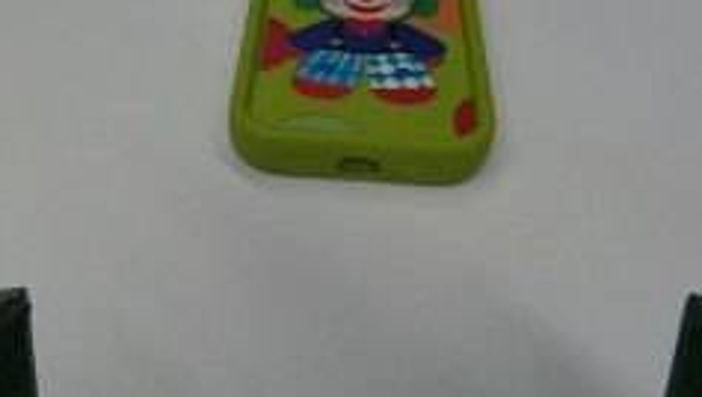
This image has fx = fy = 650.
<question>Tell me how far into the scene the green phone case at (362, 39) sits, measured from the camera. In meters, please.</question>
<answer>Approx. 0.208m</answer>
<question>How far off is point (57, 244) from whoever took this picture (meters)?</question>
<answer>Approx. 0.164m</answer>
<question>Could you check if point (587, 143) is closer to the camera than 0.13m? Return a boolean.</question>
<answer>False</answer>
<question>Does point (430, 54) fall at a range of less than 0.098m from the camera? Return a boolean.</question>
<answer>False</answer>
